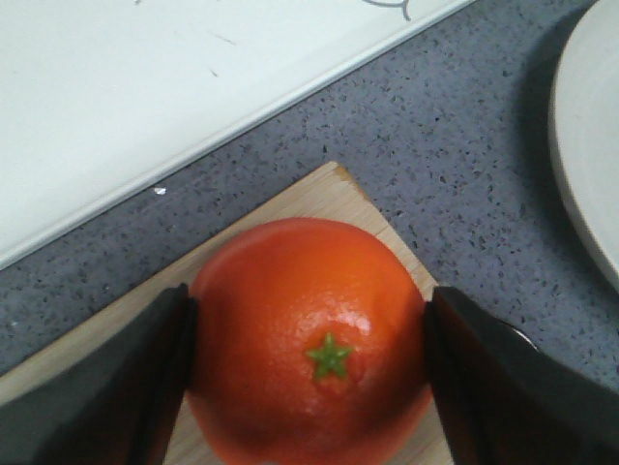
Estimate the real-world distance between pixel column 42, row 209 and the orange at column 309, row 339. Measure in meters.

Approximately 0.123 meters.

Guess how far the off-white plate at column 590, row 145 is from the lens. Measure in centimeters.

It's about 21.4 centimeters away.

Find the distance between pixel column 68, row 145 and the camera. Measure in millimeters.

I'd estimate 185 millimeters.

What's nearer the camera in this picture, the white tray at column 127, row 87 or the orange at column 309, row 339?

Going with the orange.

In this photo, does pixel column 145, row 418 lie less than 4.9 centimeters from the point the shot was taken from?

No.

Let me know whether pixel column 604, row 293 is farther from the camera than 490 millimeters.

No.

